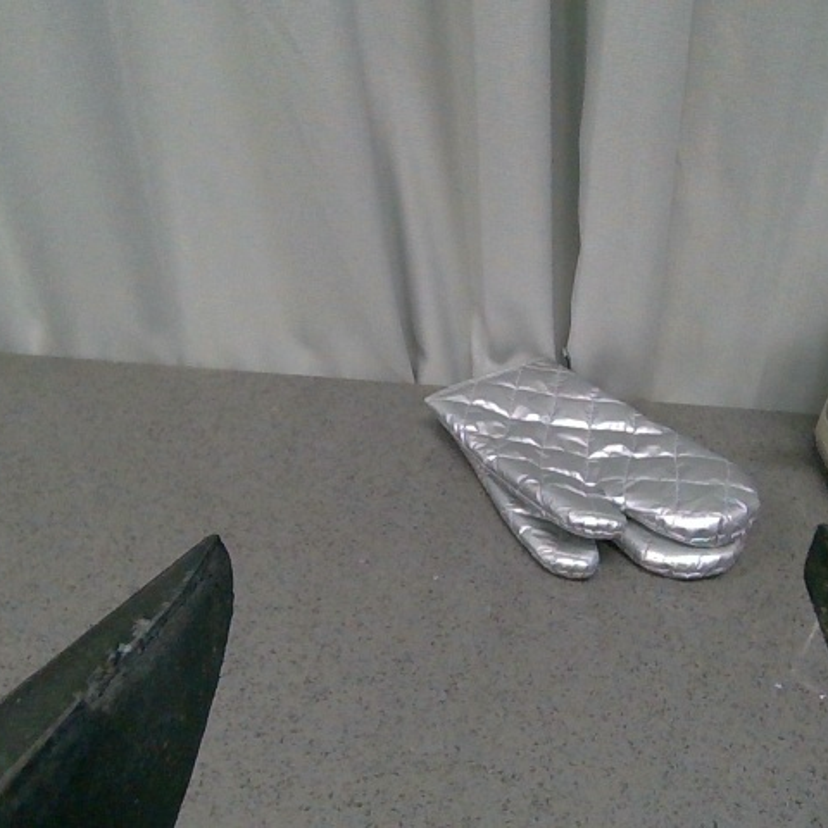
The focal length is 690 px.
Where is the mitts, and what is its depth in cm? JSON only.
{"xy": [595, 468], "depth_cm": 54.8}
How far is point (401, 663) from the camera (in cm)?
42.2
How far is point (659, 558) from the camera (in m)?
0.487
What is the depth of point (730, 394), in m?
0.682
